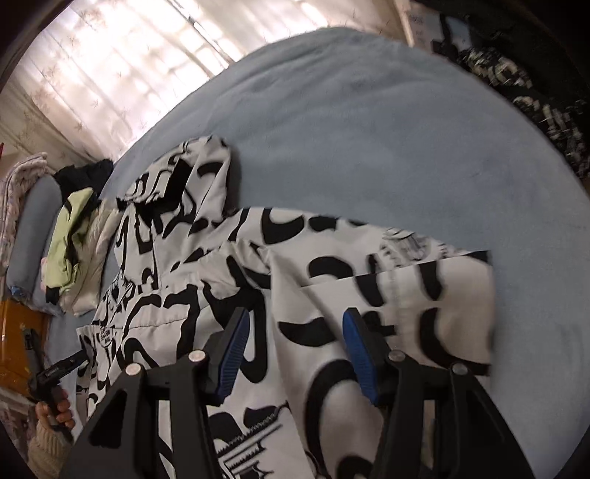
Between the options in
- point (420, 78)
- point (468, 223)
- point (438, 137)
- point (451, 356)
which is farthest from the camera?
point (420, 78)

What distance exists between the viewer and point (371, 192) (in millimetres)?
193

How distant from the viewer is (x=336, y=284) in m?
0.16

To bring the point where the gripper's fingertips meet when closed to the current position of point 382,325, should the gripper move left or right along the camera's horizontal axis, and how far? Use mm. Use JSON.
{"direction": "right", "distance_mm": 53}

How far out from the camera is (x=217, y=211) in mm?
257

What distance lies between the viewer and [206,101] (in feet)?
1.81

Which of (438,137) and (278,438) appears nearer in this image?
(278,438)

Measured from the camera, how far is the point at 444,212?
15.5cm

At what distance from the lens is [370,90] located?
26.0cm

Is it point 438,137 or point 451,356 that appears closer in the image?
point 451,356

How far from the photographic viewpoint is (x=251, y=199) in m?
0.25

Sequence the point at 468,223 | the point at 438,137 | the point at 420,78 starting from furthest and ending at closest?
the point at 420,78
the point at 438,137
the point at 468,223

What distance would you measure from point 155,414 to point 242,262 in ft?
0.49

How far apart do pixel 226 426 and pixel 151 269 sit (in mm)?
251

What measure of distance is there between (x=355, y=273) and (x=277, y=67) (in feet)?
1.90

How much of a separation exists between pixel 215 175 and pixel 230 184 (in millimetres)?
27

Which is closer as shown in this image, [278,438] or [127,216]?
[278,438]

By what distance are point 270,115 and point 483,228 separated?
35.0 centimetres

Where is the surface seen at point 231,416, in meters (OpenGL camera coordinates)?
(-0.050, -0.125, -0.136)

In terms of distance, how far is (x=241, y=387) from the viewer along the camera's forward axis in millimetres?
146

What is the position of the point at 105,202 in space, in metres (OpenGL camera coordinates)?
(-0.521, 0.141, -0.438)

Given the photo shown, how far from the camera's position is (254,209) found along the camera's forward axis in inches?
9.38

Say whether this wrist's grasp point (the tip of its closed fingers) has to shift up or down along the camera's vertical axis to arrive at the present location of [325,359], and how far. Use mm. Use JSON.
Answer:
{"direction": "down", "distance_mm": 26}

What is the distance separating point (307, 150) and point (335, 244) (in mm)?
138

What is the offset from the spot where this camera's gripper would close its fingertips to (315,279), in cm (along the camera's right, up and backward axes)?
(1.3, 1.7, -4.1)

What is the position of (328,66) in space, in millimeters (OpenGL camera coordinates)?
(65, 384, -341)

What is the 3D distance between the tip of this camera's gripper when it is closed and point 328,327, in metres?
0.02
